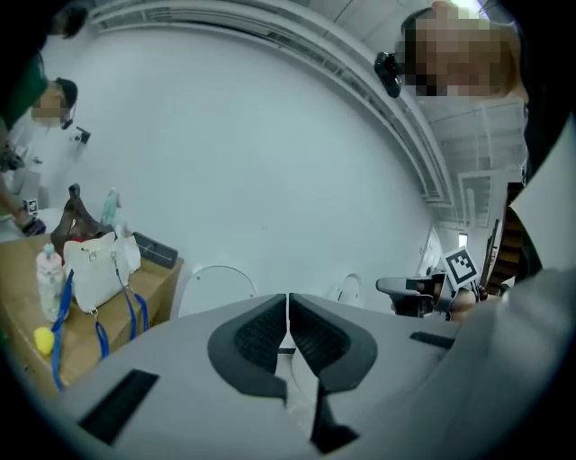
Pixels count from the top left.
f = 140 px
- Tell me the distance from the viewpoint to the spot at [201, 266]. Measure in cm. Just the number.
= 77.9
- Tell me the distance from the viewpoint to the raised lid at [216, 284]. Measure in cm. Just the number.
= 62.2
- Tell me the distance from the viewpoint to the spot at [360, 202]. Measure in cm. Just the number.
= 120.6
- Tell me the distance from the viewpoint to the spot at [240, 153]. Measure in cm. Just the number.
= 82.9
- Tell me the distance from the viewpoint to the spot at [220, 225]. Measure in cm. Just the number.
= 82.6
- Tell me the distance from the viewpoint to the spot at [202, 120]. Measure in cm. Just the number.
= 71.6
